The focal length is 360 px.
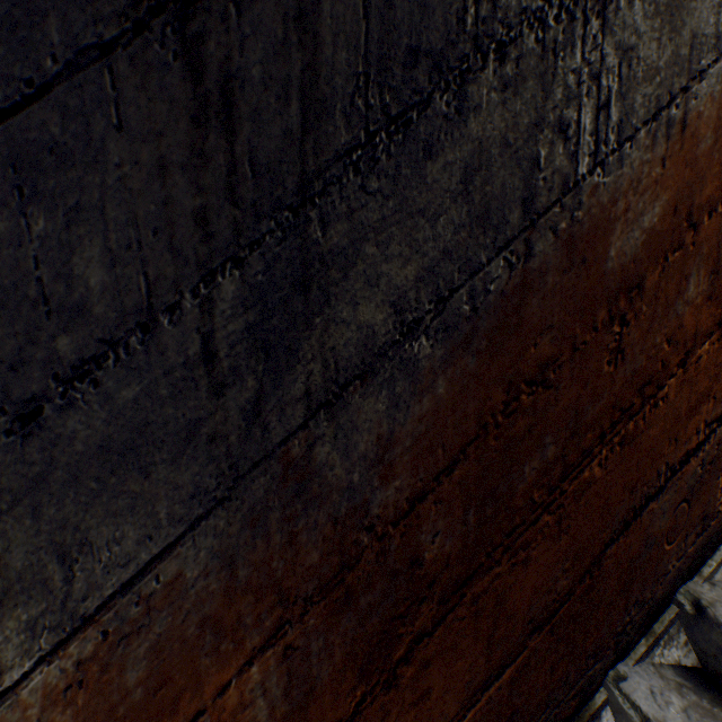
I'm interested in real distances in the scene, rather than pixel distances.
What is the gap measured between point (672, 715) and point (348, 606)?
2.95 ft

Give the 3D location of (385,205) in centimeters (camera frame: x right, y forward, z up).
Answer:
(4, 59, 25)

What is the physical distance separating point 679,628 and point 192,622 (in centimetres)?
129

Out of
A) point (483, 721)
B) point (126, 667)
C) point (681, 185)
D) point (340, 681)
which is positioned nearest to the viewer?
point (126, 667)

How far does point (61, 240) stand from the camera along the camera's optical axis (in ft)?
1.50

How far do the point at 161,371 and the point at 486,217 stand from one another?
596mm

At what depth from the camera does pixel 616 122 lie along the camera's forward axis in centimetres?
70

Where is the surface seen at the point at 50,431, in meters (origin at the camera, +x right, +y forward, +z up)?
(-0.42, 0.49, -0.10)

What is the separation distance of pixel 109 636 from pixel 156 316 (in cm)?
50

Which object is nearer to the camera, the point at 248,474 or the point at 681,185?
the point at 248,474

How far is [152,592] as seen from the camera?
571mm

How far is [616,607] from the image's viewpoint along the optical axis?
3.16 feet

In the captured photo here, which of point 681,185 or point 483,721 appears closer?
point 681,185

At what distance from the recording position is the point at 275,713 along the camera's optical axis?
2.23 feet

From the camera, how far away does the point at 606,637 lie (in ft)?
3.18

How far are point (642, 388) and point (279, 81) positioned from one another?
968mm

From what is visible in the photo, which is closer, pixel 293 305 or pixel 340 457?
pixel 293 305

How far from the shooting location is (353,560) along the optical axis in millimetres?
679

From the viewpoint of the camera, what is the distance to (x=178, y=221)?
1.63 ft

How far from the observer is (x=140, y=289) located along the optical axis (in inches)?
19.6

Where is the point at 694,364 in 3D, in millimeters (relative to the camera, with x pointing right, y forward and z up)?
(831, 899, -10)

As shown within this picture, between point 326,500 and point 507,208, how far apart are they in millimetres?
620

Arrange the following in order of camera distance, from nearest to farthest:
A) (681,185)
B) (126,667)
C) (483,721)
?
(126,667) → (681,185) → (483,721)
